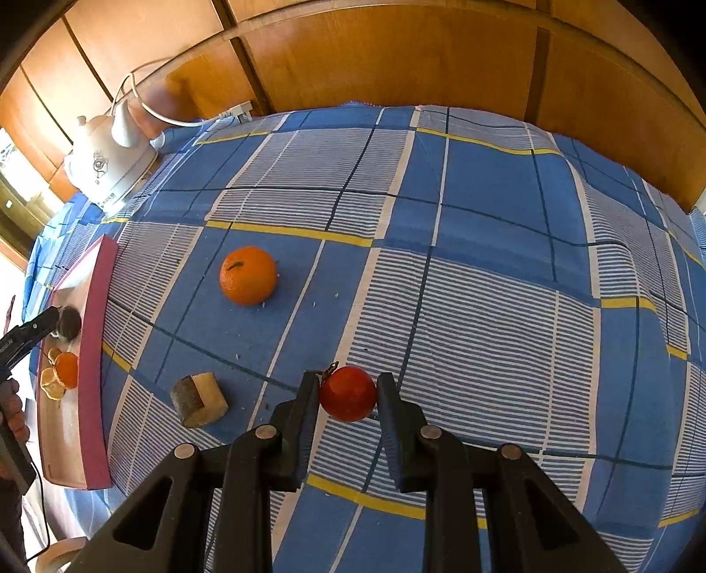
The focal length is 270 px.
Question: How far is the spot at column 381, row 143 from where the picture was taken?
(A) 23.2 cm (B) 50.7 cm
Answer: A

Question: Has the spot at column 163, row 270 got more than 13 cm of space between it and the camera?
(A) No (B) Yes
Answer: B

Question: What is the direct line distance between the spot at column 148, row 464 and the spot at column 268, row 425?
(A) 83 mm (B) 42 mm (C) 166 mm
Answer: C

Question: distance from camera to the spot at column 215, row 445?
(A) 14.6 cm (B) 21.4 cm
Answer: A

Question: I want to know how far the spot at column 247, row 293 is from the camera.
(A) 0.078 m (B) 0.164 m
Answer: B

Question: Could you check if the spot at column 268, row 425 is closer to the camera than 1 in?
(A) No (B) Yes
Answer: A

